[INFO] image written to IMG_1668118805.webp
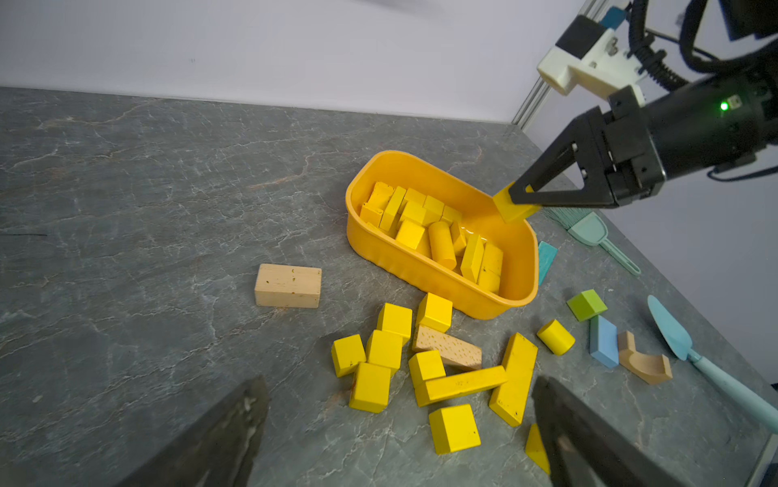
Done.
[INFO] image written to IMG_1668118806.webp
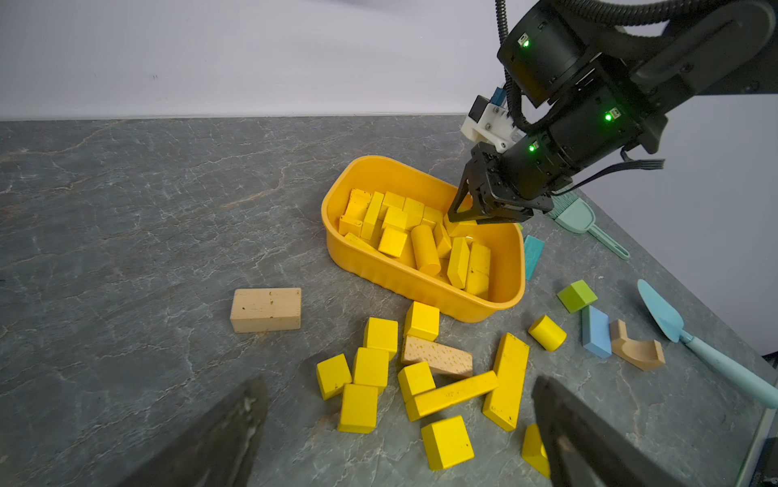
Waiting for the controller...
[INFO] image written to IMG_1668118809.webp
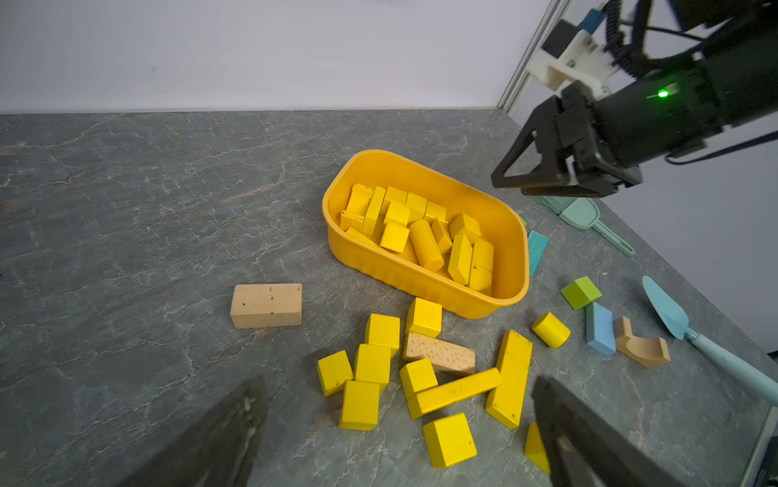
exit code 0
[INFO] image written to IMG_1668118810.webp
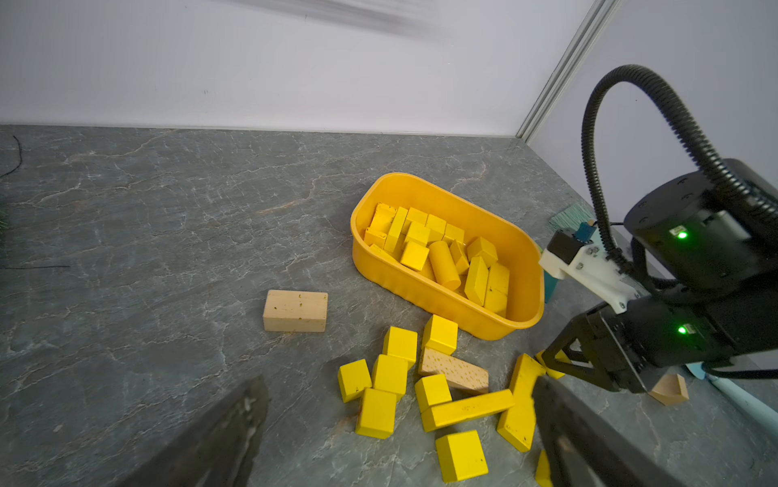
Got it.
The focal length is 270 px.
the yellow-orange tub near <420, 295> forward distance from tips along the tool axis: 19 cm
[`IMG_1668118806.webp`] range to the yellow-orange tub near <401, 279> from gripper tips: 20 cm
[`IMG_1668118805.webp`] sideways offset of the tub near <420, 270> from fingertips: right: 3 cm
